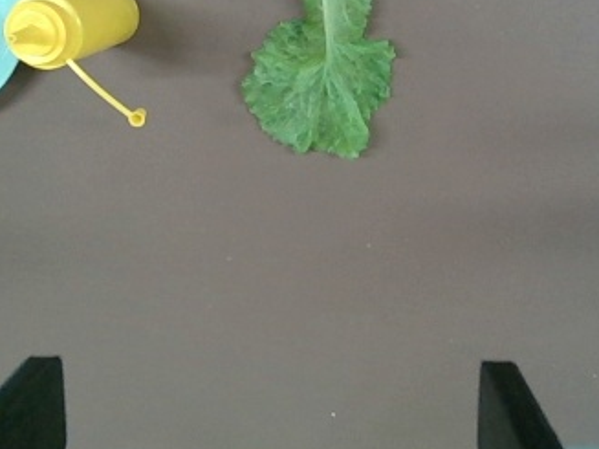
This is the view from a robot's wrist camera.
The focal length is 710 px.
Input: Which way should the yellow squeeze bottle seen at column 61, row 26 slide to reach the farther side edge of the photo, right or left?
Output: Right
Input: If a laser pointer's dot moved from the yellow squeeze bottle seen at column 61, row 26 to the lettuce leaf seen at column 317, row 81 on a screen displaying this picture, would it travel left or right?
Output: Right
